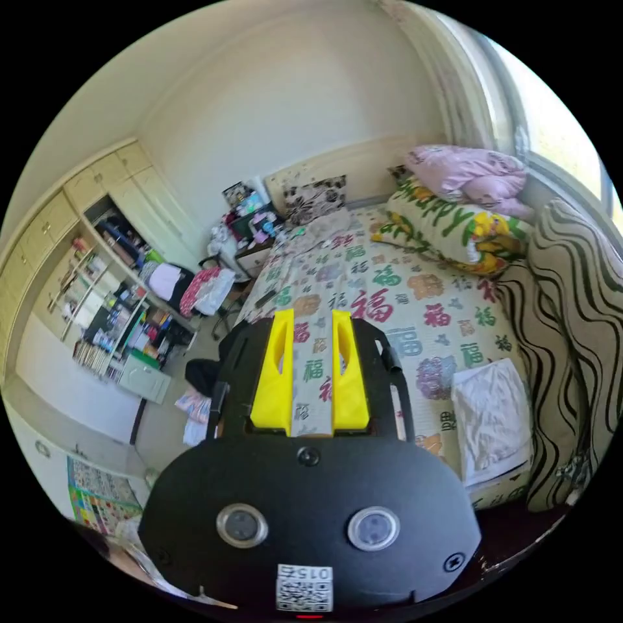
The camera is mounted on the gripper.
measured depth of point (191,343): 2.2 metres
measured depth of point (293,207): 1.6 metres
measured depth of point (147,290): 1.8 metres
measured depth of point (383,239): 1.1 metres
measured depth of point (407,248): 1.0 metres
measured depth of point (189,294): 1.6 metres
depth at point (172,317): 2.0 metres
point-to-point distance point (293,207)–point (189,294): 1.4 metres
